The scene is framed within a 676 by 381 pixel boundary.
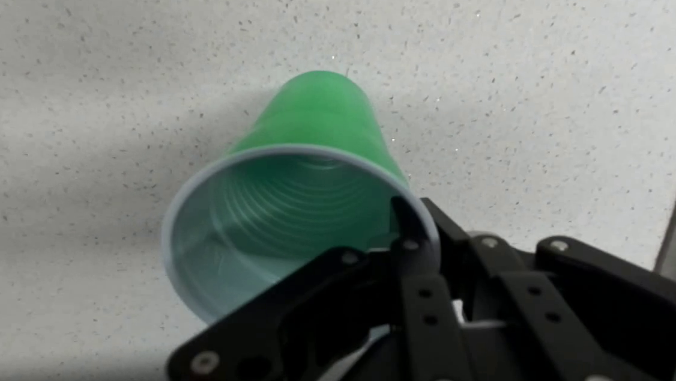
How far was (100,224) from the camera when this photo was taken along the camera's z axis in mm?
320

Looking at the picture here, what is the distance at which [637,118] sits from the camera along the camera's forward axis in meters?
0.30

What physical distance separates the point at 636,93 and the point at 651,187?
7.8cm

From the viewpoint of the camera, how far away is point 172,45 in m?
0.27

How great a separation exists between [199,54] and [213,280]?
6.58 inches

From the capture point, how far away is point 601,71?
0.29 meters

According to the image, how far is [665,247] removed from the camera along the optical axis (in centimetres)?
34.5

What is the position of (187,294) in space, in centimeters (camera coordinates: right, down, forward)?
(-5.1, 3.5, 14.8)

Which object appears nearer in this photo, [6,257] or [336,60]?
[336,60]

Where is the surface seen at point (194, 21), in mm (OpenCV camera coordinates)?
(-86, -102, 264)

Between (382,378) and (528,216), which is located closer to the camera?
(382,378)

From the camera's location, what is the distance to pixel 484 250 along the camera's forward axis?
0.12 meters

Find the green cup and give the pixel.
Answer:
[320,111]

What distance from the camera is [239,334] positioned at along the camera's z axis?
0.09m

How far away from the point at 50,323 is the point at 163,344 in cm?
9.0

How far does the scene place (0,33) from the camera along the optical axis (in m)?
0.26

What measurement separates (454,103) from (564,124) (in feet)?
0.26

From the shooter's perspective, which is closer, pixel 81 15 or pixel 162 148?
pixel 81 15
